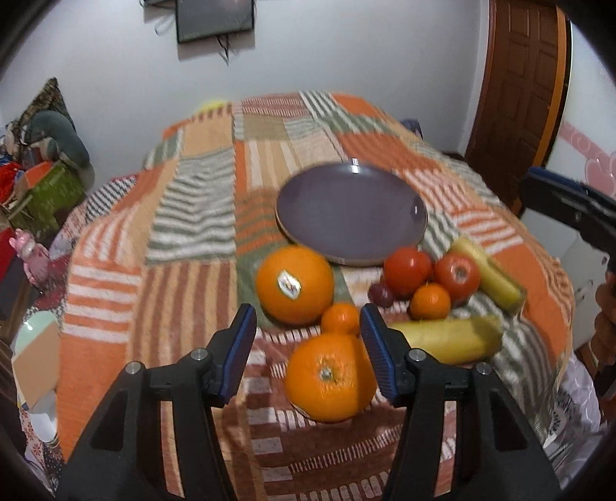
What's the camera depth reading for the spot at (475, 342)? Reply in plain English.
Its depth is about 0.140 metres.
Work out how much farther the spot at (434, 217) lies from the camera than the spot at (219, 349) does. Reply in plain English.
0.212 metres more distance.
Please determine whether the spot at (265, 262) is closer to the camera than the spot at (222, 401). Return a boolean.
False
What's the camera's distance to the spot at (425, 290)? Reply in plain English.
I'd say 0.184 metres.
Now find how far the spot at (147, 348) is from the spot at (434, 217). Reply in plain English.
Roughly 0.368 metres in a straight line.
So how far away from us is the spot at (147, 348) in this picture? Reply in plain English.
It's 0.168 metres away.
